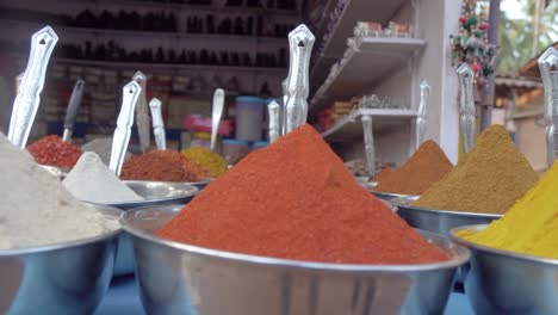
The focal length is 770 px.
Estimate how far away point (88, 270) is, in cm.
57.8
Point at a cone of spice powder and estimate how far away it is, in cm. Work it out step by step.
Position in the image: (297, 211)
Opposite edges: (187, 204), (447, 257)
Apparent size = √((447 - 187)² + (257 - 204)²) = 265 px
Actual size ≈ 20.1 cm
Depth = focal length · actual size / apparent size = 770 · 20.1 / 265 = 58.4 cm
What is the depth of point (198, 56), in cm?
367.4
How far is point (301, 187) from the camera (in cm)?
58.7
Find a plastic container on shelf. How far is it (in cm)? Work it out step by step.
Position in the image: (249, 118)
Opposite edges: (249, 97), (249, 140)
Apparent size = 140 - 97 = 43 px
Actual size ≈ 18.4 cm
Depth = focal length · actual size / apparent size = 770 · 18.4 / 43 = 329.5 cm
